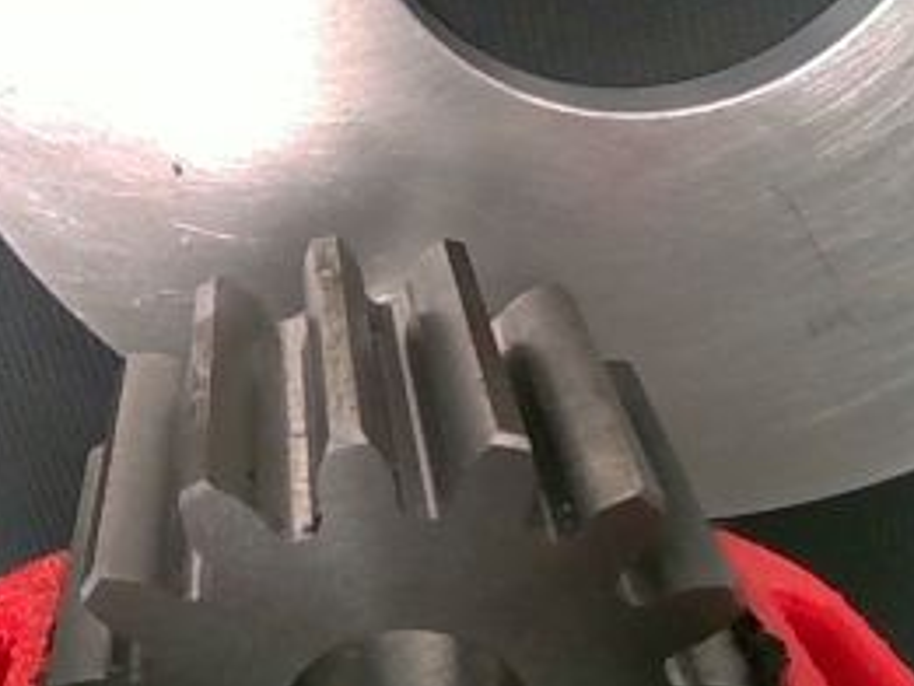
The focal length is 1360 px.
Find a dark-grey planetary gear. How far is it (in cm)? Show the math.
Position in the image: (386, 624)
Edges: (53, 667), (705, 517)
Size in the image = sqrt((705 - 53)^2 + (667 - 517)^2) = 669 px
Physical size: about 3.9 cm
Depth = focal length * physical size / size in the image = 1360 * 3.9 / 669 = 7.9 cm
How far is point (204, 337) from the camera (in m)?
0.089
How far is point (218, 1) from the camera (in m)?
0.116
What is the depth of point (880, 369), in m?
0.125
